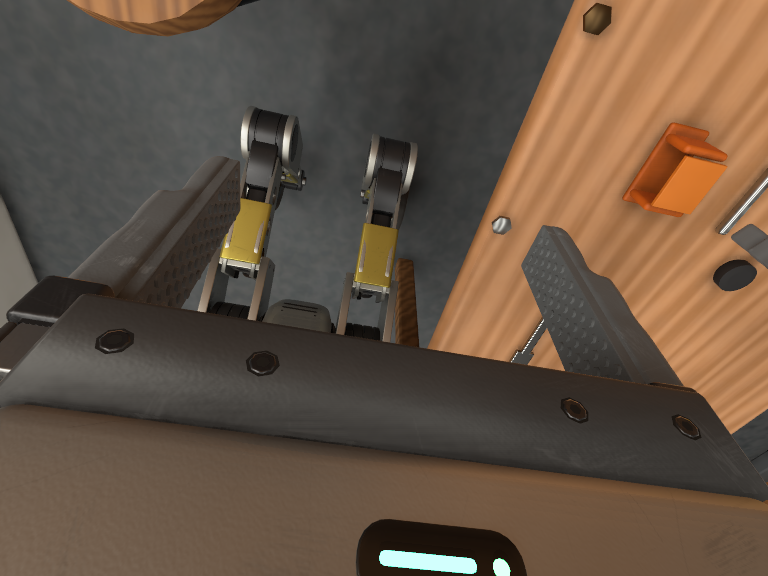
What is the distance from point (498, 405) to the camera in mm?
63

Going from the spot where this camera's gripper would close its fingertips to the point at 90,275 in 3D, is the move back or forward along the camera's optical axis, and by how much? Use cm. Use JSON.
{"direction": "back", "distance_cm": 6.8}

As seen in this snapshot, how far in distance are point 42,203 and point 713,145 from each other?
1768mm

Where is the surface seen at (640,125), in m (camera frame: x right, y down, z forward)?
(0.297, -0.188, 0.464)

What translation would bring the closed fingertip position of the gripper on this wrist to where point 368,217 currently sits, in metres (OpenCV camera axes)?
(-0.032, -0.106, 0.604)

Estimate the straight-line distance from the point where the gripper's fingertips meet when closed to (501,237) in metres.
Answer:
0.445

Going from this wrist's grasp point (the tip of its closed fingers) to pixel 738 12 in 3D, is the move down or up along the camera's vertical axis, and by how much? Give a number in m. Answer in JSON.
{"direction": "up", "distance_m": 0.245}

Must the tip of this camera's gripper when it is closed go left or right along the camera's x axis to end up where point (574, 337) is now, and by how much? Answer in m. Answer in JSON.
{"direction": "right", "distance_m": 0.054}

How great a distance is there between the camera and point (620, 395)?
0.232 feet

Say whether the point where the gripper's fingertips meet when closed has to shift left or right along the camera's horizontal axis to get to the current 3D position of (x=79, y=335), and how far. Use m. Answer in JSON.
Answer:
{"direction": "left", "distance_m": 0.046}

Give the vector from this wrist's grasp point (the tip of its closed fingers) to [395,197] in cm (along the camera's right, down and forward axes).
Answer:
(1.9, -14.7, 61.9)

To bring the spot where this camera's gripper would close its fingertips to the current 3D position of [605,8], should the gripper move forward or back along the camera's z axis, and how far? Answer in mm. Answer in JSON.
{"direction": "forward", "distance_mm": 238}

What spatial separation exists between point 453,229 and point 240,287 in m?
0.842

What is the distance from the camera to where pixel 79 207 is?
135.2 centimetres

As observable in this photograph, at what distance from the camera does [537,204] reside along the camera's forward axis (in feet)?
1.738

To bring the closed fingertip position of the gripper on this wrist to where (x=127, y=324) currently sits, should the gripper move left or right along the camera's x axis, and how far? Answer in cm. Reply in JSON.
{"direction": "left", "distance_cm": 4.1}

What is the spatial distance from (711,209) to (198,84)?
1.196 meters

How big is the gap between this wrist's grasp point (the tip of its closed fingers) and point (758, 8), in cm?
50.3

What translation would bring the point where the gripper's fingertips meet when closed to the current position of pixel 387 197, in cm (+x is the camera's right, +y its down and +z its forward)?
(0.4, -14.7, 61.7)

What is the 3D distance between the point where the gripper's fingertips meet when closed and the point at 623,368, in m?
0.089
